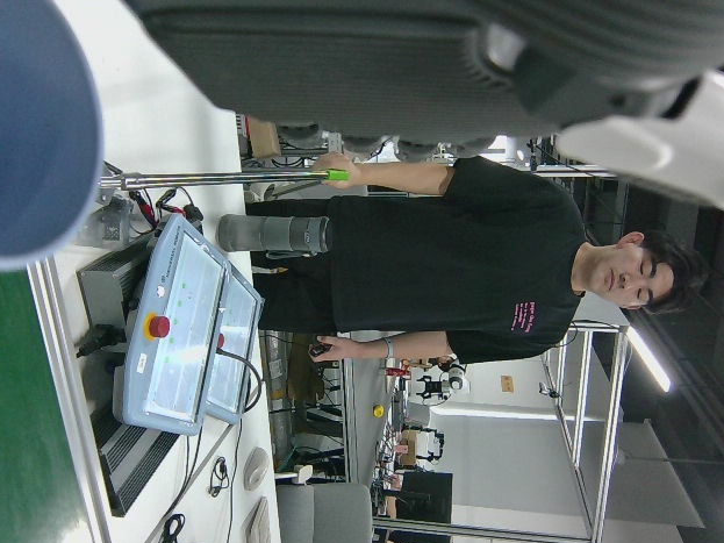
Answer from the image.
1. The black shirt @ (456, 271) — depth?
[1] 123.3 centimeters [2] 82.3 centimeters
[1] 123.3 centimeters
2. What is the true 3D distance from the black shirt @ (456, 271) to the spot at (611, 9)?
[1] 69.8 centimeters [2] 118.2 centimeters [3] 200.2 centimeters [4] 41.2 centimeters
[2] 118.2 centimeters
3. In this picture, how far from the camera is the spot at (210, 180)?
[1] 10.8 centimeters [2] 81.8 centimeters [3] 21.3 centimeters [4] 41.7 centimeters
[2] 81.8 centimeters
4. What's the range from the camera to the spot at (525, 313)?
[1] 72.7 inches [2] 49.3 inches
[2] 49.3 inches
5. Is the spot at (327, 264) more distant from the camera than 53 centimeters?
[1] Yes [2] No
[1] Yes
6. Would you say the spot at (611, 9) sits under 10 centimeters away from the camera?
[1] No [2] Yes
[2] Yes
